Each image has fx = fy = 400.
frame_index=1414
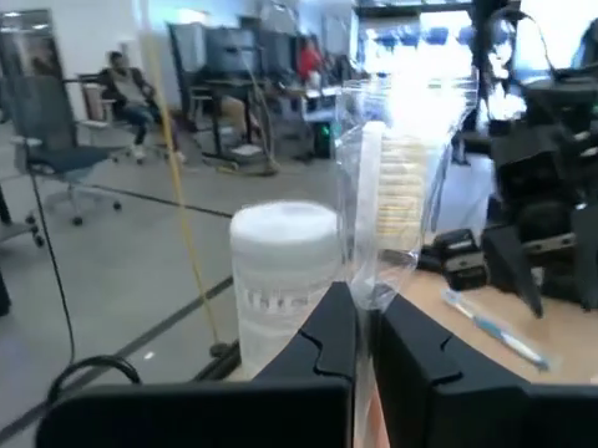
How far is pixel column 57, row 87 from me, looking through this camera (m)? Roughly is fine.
3.2

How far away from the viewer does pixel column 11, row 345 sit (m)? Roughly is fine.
1.9

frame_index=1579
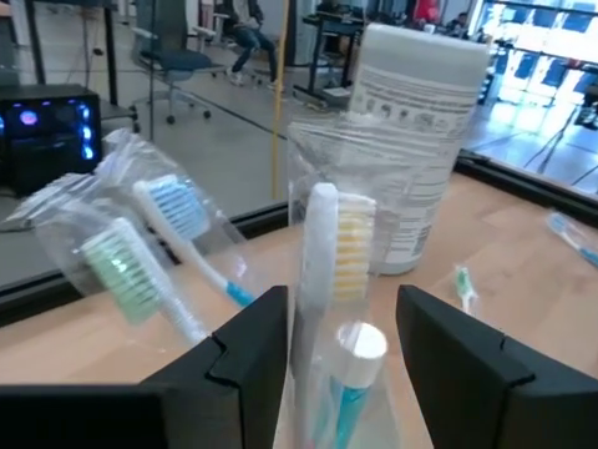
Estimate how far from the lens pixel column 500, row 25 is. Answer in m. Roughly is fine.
4.6

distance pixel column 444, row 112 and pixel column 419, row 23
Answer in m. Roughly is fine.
4.9

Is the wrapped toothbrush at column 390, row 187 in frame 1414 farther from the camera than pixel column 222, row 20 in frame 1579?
no

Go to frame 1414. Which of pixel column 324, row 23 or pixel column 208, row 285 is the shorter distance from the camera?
pixel column 208, row 285

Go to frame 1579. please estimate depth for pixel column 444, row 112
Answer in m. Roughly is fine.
0.3

